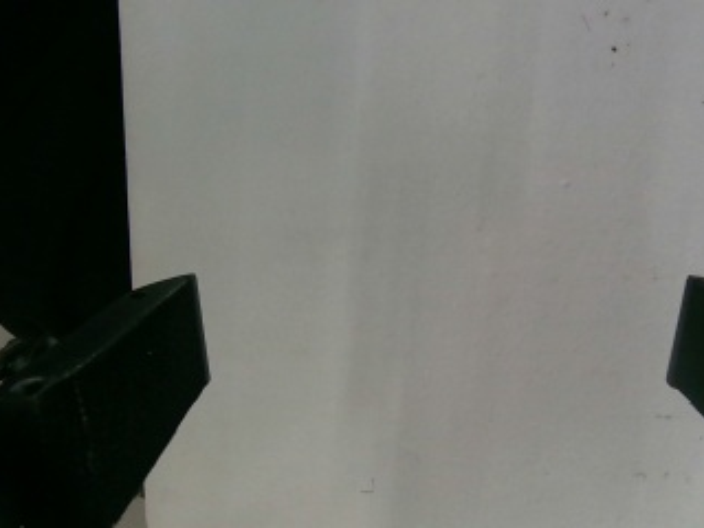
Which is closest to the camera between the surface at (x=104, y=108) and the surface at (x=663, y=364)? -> surface at (x=663, y=364)
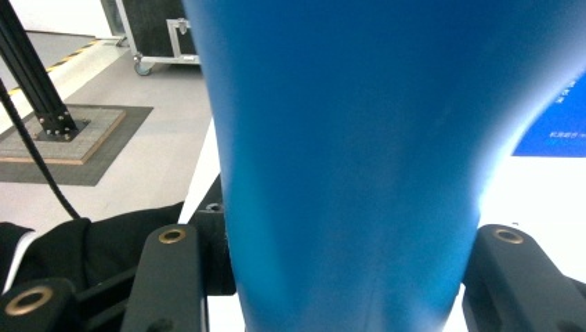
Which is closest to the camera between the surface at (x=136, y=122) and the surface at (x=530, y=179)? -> surface at (x=530, y=179)
